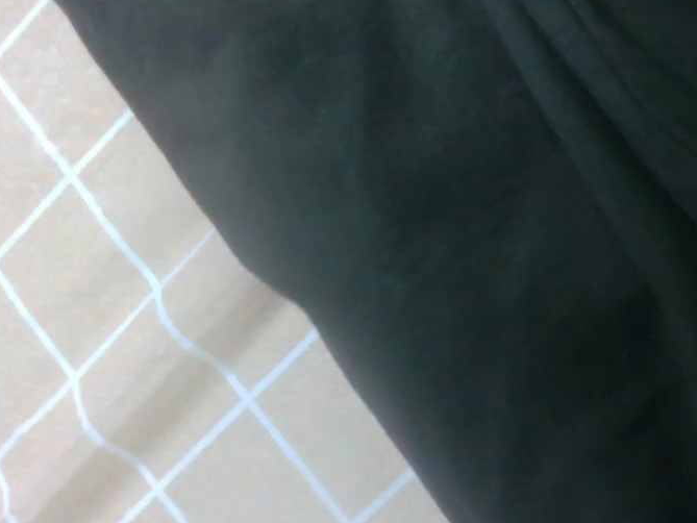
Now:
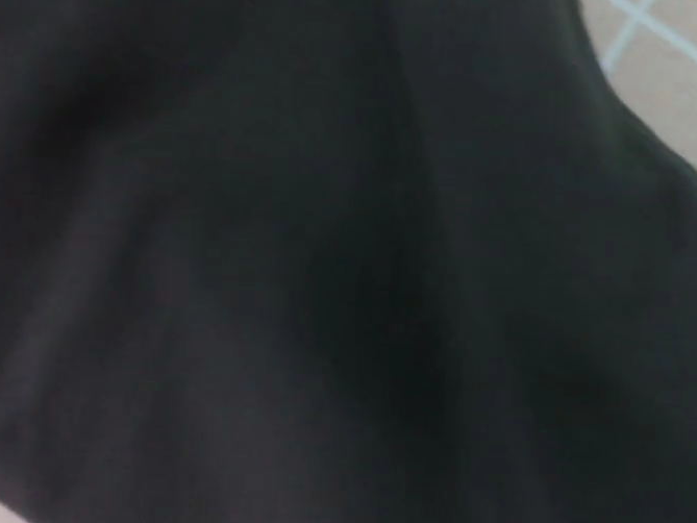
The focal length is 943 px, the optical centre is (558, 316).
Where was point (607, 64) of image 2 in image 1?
out of view
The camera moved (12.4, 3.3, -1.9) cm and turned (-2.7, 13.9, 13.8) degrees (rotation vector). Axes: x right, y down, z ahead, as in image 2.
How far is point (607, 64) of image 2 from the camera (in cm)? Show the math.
Match in image 1: out of view, so can't triangulate
Depth by eye ≈ 26.1 cm
